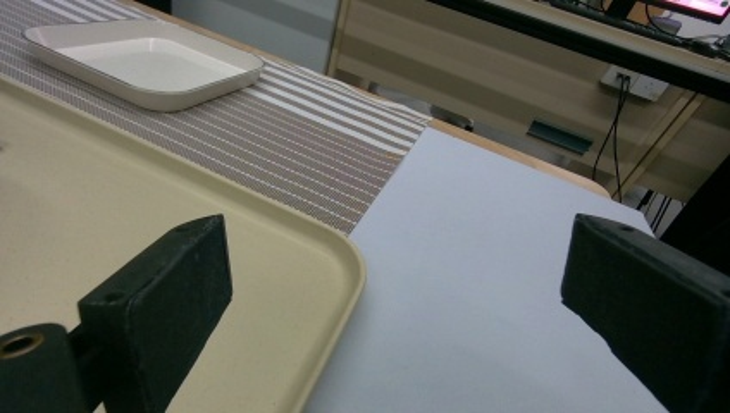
Q1. closest to cam between the pale blue-grey board at <482, 283> and point <272, 50>?
A1. It's the pale blue-grey board at <482, 283>.

Q2. Could you estimate how far the beige tray at <102, 215> is from the camera? No need to be exact.
A2. The camera is 0.18 metres from the beige tray at <102, 215>.

Q3. Quick one: depth of the white square dish at <147, 62>? No need to be exact.
A3. 0.35 metres, roughly.

Q4. What is the depth value of the striped mat at <284, 119>? No need to be exact.
A4. 0.33 metres, roughly.

Q5. What is the Euclidean distance between point <272, 50> and the striped mat at <284, 119>? No need to be exact.
A5. They're about 1.35 metres apart.

Q6. What distance is there between point <699, 167> and the pale blue-grey board at <482, 283>? No need to be exact.
A6. About 1.44 metres.

Q7. which is deeper point <74, 124> or point <498, 28>
A7. Point <498, 28> lies farther out.

